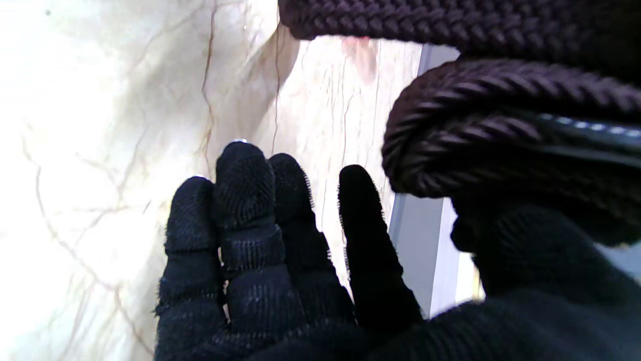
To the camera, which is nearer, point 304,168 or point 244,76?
point 244,76

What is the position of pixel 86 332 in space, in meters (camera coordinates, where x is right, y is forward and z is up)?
(-0.110, 0.127, -0.072)

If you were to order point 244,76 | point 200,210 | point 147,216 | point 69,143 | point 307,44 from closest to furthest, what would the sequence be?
point 200,210
point 69,143
point 147,216
point 244,76
point 307,44

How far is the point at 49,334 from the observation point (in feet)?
0.38

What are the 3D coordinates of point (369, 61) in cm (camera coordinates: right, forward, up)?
(7.3, 40.0, 17.3)

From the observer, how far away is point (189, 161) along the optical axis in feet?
0.56

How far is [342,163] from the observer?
33.3 centimetres

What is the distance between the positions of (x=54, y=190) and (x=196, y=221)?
85 millimetres

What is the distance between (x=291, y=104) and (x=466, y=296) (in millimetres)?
332

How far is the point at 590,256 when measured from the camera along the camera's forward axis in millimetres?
50

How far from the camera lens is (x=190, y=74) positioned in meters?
0.17

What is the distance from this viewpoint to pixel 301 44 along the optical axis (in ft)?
0.86

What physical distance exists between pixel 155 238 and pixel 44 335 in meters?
0.06

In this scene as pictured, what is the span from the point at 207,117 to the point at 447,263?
37.3 centimetres

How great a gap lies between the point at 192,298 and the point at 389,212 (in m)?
0.43

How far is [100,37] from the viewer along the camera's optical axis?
13.0 centimetres

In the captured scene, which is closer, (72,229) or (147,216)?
(72,229)

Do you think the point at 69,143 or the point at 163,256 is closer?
the point at 69,143

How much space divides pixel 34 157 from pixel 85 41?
57 mm

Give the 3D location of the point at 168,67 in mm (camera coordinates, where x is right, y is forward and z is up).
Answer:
(-88, 157, 65)

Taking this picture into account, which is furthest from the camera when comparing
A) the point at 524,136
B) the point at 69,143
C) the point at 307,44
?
the point at 307,44

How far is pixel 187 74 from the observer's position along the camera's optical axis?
16.7 centimetres

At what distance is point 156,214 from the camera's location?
153mm
